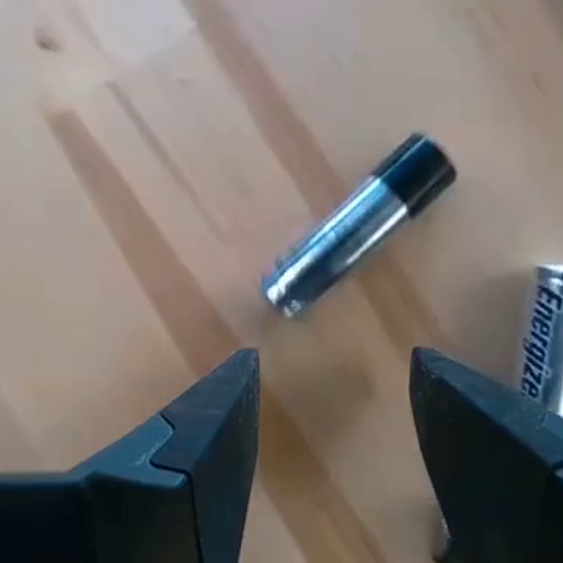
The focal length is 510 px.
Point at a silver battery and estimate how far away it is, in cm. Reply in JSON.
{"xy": [357, 224], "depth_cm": 10.6}
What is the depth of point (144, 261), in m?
0.12
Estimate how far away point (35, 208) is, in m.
0.12
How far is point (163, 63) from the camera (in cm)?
12.1
